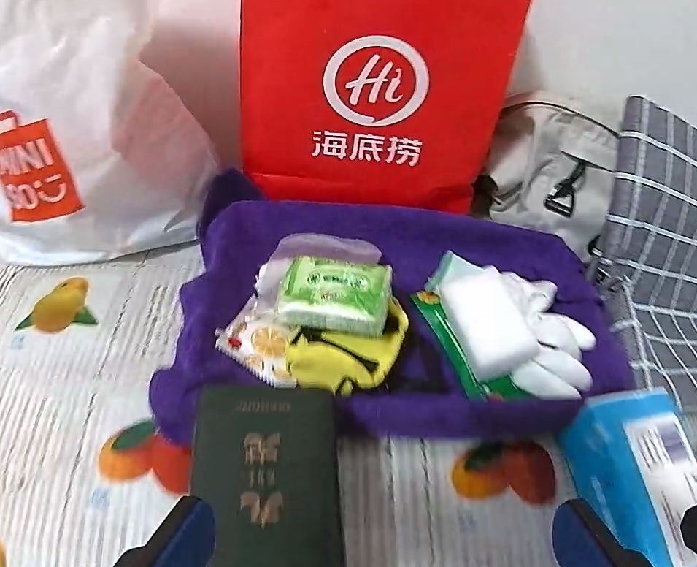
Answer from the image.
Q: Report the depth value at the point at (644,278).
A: 391 mm
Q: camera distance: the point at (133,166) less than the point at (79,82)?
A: No
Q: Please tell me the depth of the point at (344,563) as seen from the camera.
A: 182 mm
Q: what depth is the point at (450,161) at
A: 406 mm
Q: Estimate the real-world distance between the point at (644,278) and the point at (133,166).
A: 478 mm
